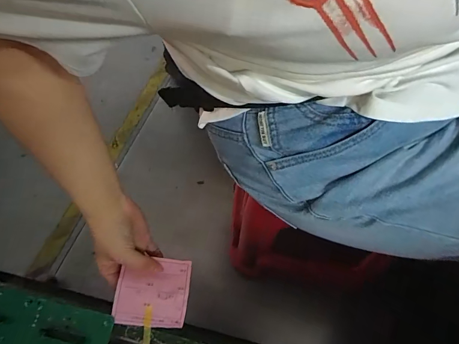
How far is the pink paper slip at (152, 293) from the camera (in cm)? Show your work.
Endpoints: (115, 293), (189, 293)
Real span ≈ 9.0 cm
Span in the image = 189 - 115 = 74 px
Focal length ≈ 340 px
Depth = focal length · real span / span in the image = 340 · 9.0 / 74 = 41.4 cm
